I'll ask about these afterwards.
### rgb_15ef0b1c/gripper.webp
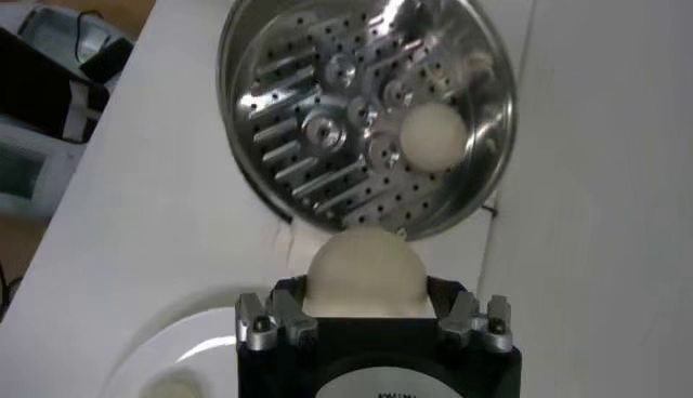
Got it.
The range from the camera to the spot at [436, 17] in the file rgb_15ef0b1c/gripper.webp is 41cm.
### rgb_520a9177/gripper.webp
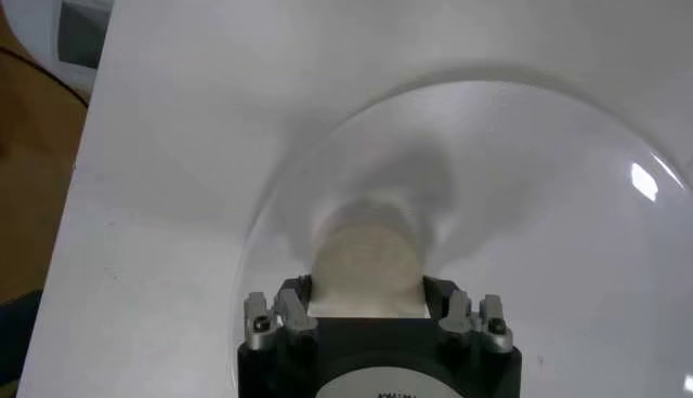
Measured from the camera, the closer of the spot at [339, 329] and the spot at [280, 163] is the spot at [339, 329].
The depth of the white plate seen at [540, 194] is 24cm.
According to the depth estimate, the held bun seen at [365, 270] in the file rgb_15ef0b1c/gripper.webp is 22cm from the camera.
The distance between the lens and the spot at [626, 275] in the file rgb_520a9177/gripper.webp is 24cm.
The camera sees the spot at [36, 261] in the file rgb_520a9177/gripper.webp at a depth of 102cm.
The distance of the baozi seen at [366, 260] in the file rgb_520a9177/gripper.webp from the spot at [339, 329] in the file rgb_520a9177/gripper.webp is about 7cm.
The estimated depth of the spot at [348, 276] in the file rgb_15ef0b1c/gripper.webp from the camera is 22cm.
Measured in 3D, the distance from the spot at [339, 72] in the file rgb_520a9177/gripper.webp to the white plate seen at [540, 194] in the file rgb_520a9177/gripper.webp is 16cm.
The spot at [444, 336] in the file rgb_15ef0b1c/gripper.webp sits 15cm from the camera.
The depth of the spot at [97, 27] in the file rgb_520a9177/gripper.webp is 77cm.
